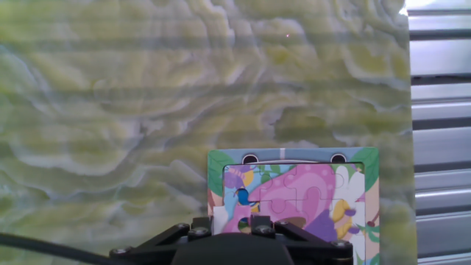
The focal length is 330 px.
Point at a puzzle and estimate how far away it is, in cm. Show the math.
Pixel: (313, 191)
Edge pixels: (209, 206), (378, 206)
Span in the image = 378 - 209 = 169 px
True span: about 14.6 cm
Depth = focal length * true span / span in the image = 330 * 14.6 / 169 = 28.5 cm
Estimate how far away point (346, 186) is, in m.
0.285
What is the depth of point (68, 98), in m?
0.264
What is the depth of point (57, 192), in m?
0.263
